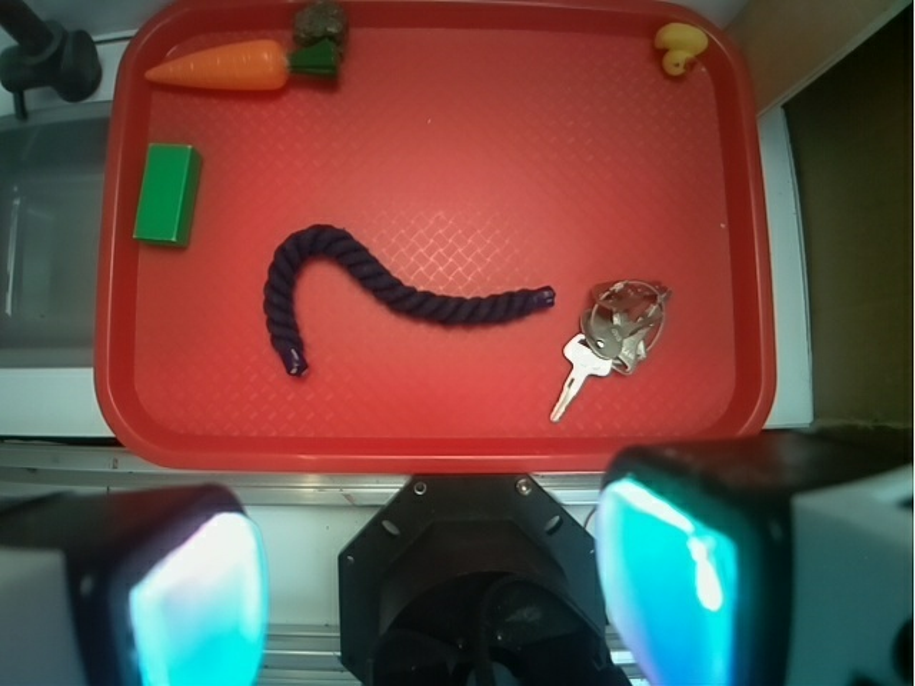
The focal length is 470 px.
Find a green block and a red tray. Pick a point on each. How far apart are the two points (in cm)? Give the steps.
Green block: at (167, 195), depth ~ 26.8 cm
Red tray: at (429, 435), depth ~ 27.8 cm
Gap across the image ~ 20.8 cm
Depth gap = 27.8 - 26.8 = 1.0 cm
Total distance = sqrt(gap across the image**2 + depth gap**2) = sqrt(20.8**2 + 1.0**2) = 20.8 cm
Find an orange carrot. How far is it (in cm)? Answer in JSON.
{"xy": [220, 66], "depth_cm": 27.5}
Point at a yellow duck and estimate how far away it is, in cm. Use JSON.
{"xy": [681, 47], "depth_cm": 28.7}
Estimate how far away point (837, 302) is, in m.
0.272
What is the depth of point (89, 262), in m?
0.280
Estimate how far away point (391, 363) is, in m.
0.279
